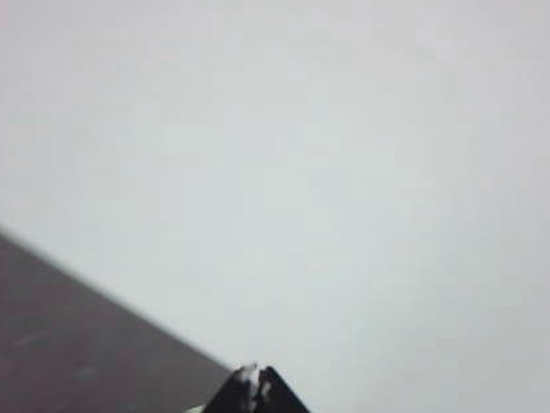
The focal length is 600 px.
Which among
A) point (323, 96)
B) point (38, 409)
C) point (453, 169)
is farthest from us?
point (453, 169)

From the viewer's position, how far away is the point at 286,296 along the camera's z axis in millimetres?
789

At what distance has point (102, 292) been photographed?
0.739 m

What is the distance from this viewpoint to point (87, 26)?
672mm

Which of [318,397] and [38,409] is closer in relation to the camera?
[38,409]

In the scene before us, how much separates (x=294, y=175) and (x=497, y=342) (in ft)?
1.278

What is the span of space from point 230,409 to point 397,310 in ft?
2.471

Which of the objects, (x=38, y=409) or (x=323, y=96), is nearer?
(x=38, y=409)

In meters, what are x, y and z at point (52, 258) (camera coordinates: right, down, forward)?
(-0.268, 0.063, 0.721)

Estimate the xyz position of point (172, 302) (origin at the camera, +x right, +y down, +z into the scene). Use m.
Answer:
(-0.130, 0.123, 0.762)

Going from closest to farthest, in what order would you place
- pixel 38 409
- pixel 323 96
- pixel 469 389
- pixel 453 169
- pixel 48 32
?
1. pixel 38 409
2. pixel 48 32
3. pixel 323 96
4. pixel 453 169
5. pixel 469 389

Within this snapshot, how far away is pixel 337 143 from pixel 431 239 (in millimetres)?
187

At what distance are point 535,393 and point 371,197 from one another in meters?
0.409

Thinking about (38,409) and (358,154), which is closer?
(38,409)

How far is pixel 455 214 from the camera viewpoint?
806 mm

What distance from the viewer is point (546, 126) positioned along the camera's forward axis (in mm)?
797

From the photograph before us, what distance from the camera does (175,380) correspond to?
0.659 m

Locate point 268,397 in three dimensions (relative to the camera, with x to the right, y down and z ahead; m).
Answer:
(-0.001, 0.034, 0.105)

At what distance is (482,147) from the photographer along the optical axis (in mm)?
790

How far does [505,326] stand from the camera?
86.2 centimetres

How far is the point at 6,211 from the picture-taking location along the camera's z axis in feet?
2.295

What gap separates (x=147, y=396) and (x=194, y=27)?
1.324ft

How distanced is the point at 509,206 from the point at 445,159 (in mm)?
115
